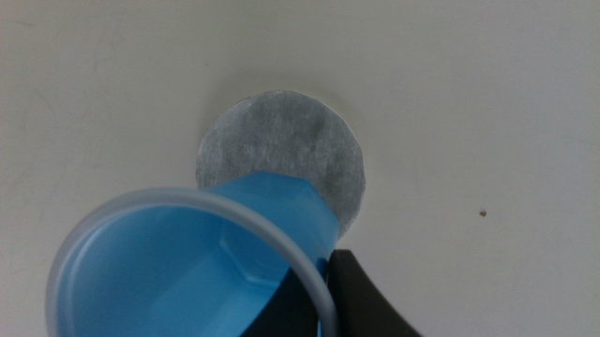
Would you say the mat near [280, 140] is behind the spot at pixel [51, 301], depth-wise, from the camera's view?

no

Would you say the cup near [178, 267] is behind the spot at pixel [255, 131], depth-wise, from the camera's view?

no

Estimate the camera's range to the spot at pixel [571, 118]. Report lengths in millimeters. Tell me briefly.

Looking through the camera, the spot at pixel [571, 118] is about 197 millimeters away.

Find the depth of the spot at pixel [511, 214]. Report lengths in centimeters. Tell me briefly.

The spot at pixel [511, 214] lies at roughly 20.5 centimeters from the camera.

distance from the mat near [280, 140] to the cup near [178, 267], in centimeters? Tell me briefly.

The 3D distance between the mat near [280, 140] and the cup near [178, 267] comes to 7.5 centimeters.

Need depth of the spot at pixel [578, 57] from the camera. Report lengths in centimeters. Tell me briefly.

The spot at pixel [578, 57] lies at roughly 19.3 centimeters from the camera.

